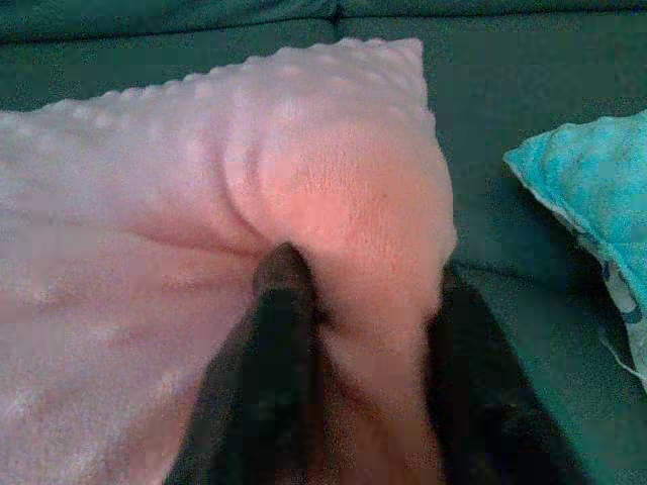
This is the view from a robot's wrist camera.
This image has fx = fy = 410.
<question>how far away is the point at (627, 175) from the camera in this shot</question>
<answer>227 millimeters</answer>
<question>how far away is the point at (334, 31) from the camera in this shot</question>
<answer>450 millimeters</answer>
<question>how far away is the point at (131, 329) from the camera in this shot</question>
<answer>90 millimeters</answer>
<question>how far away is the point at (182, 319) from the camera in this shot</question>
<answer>96 millimeters</answer>
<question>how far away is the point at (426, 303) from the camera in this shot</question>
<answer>72 millimeters</answer>
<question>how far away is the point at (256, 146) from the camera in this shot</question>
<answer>101 millimeters</answer>
